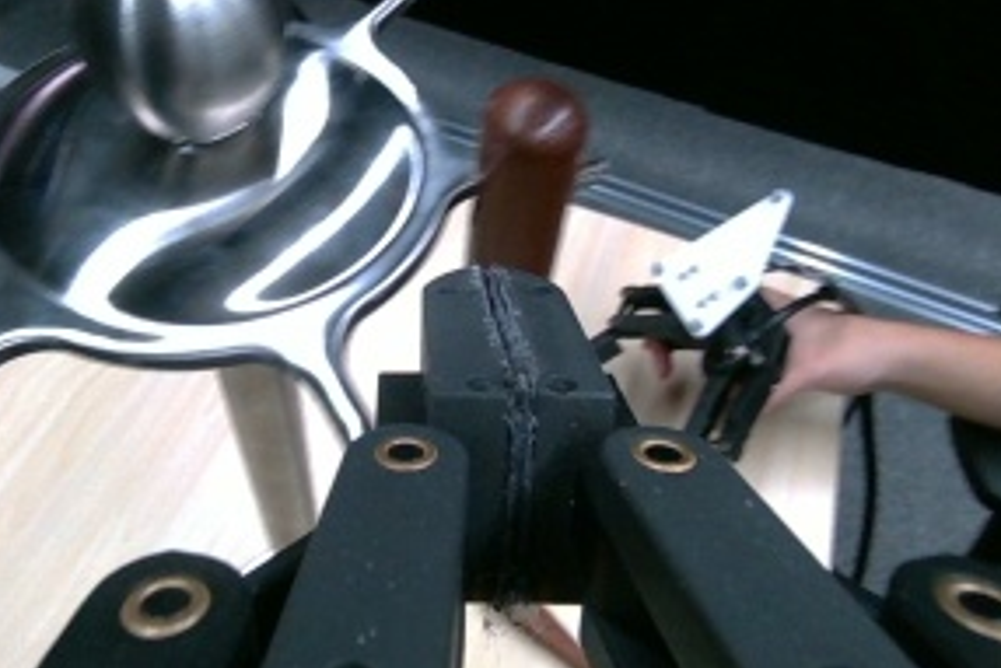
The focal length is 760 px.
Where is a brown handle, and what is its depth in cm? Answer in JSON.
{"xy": [537, 120], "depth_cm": 12.8}
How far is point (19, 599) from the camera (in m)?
0.456
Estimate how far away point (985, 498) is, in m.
0.494
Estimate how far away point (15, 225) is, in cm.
11.9
